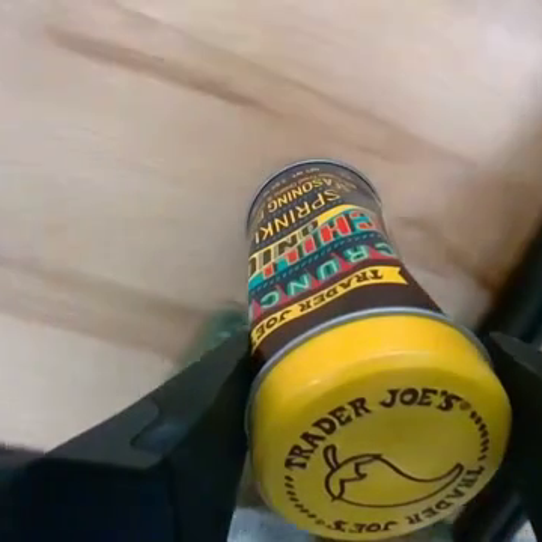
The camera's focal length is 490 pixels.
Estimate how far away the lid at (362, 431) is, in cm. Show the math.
Physical size ≈ 4.4 cm
Opposite edges: (255, 468), (500, 386)
Size in pixels = sqrt((500 - 255)^2 + (468 - 386)^2) = 258 px
Depth = focal length * physical size / size in pixels = 490 * 4.4 / 258 = 8.4 cm
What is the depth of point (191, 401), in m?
0.07
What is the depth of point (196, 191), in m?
0.17
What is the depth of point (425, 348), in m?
0.08
